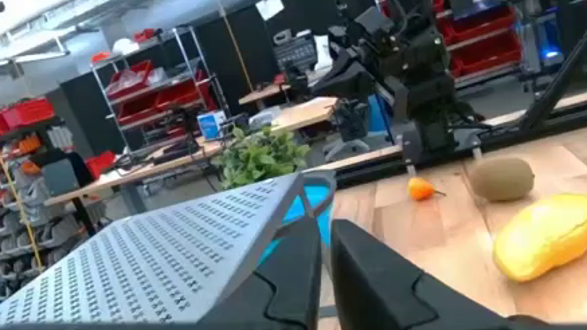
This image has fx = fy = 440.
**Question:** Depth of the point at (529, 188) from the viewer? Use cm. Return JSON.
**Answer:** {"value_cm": 52.8}

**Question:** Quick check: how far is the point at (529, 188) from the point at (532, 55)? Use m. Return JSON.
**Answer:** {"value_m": 3.949}

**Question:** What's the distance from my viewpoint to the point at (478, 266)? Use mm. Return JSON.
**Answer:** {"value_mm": 442}

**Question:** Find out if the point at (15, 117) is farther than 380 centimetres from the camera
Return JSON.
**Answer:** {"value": false}

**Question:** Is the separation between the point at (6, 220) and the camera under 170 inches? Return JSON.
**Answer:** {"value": true}

